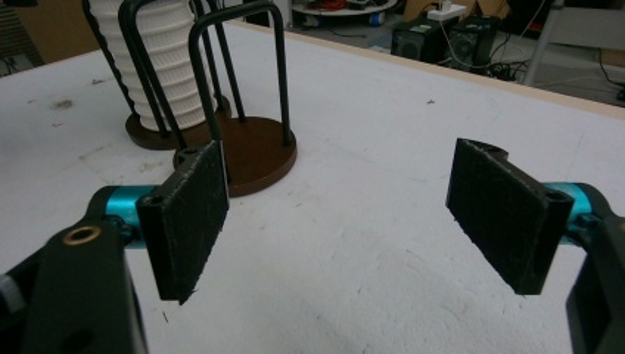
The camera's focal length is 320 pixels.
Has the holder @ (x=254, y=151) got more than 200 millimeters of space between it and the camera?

yes

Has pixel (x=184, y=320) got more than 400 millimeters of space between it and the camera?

no

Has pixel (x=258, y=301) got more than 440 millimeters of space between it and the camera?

no

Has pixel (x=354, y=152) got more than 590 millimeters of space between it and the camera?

no

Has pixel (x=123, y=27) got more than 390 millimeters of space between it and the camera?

no

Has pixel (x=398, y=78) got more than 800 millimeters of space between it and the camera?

no

